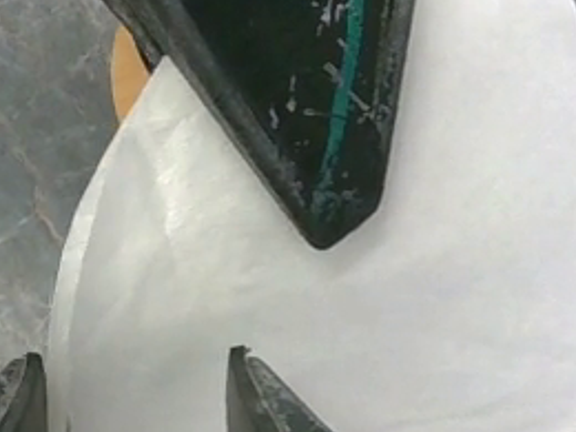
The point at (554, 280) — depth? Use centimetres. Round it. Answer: 17 cm.
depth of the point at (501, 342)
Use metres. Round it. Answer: 0.17 m.
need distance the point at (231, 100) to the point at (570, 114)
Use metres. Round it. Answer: 0.06 m.
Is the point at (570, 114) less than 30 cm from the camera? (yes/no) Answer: Yes.
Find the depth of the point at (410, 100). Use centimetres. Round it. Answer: 15 cm.
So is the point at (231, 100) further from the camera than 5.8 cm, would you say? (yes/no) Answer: Yes.
